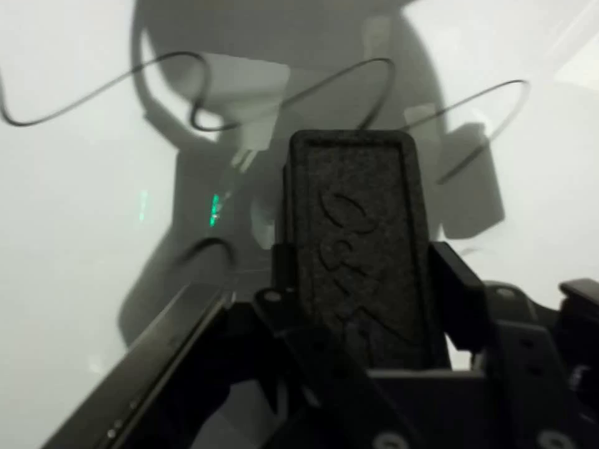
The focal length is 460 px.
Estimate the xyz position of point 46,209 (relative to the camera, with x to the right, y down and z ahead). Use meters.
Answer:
(-0.113, -0.007, 0.201)

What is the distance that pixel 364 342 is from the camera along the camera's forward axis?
14.0cm

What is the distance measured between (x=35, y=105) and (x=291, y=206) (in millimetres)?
143

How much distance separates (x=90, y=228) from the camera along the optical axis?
7.91 inches

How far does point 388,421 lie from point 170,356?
1.87 inches

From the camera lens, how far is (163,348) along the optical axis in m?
0.099

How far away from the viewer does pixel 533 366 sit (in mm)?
92

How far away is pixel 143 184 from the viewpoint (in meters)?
0.209

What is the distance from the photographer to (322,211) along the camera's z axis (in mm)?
159

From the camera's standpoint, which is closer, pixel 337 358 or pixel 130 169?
pixel 337 358

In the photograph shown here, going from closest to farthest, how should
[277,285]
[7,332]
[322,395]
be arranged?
1. [322,395]
2. [277,285]
3. [7,332]

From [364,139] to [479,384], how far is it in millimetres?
102

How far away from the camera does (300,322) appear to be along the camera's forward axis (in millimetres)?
106

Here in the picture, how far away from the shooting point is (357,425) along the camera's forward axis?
73mm

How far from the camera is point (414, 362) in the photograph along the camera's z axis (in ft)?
0.454

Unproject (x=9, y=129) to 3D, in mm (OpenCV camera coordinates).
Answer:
(-136, -45, 210)

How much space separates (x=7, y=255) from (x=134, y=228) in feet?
0.178

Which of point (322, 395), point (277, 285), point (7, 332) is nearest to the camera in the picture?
point (322, 395)

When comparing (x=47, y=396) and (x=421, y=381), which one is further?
(x=47, y=396)

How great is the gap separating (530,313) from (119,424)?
99mm

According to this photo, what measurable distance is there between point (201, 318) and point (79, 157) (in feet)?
0.454

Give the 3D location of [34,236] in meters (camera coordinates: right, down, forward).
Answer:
(-0.117, 0.005, 0.197)
